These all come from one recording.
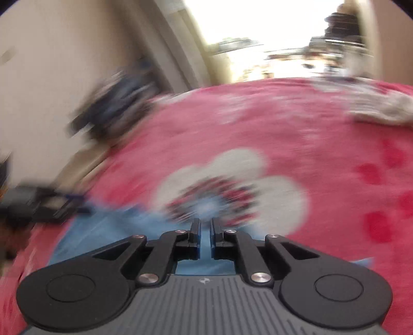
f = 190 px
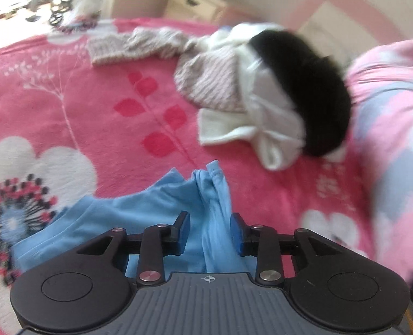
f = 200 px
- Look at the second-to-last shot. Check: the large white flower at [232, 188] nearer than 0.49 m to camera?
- yes
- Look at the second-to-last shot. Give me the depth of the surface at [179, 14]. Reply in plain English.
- 1.231 m from the camera.
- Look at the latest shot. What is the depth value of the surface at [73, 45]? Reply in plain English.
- The surface at [73, 45] sits about 0.324 m away.
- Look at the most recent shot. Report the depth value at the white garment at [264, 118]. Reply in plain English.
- 0.314 m from the camera.
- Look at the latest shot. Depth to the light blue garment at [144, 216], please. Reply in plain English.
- I'd say 0.184 m.
